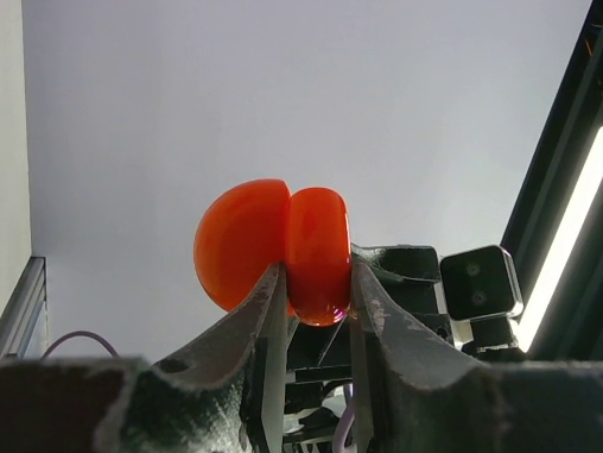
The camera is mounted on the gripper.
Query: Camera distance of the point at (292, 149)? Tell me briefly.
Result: The point at (292, 149) is at a depth of 786 millimeters.
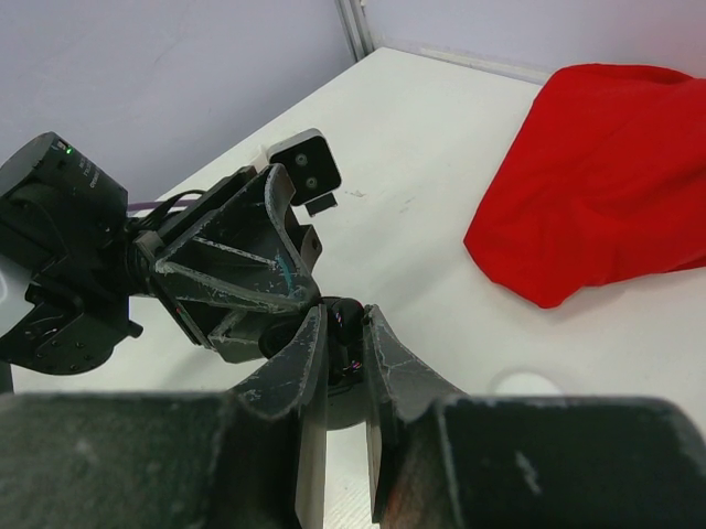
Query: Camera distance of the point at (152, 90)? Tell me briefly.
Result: The point at (152, 90) is at a depth of 611 millimeters.
